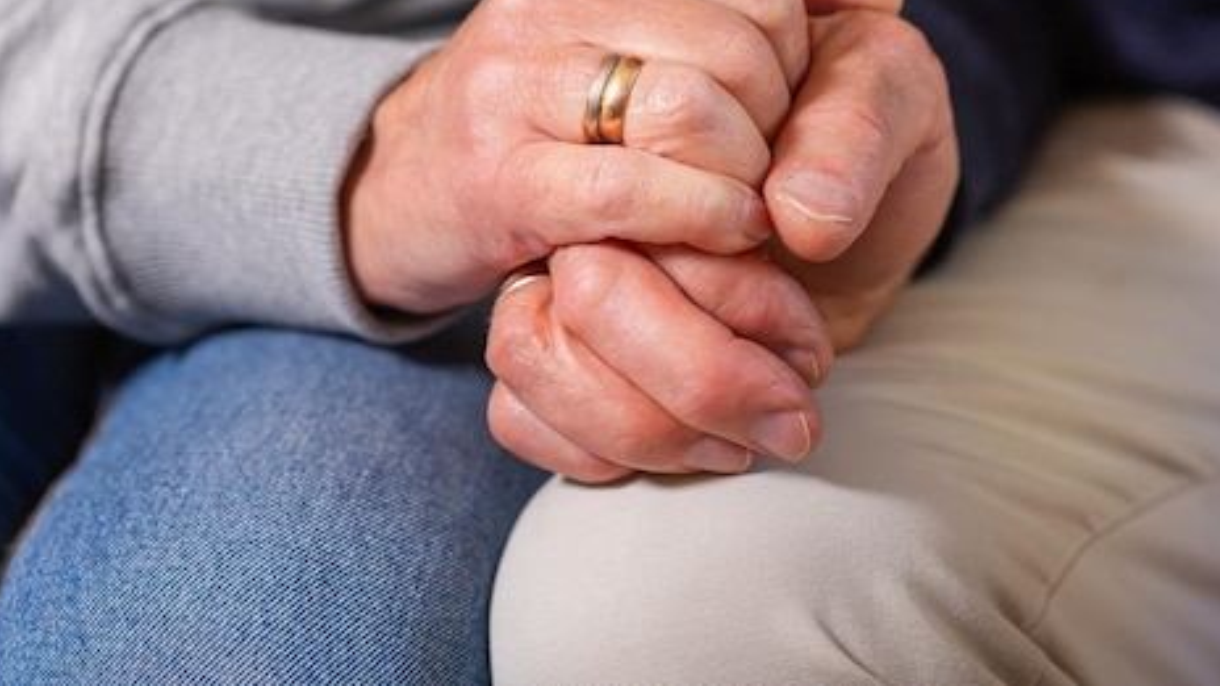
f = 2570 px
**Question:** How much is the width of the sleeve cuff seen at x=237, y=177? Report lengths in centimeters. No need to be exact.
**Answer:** about 9 cm

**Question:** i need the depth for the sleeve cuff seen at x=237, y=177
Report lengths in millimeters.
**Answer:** about 663 mm

